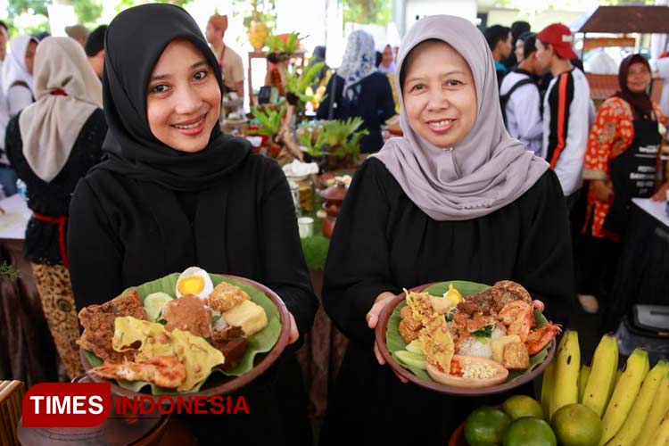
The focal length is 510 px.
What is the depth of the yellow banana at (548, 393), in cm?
123.2
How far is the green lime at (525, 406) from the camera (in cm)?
110.4
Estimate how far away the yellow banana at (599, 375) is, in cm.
118.6
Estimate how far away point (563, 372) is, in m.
1.198
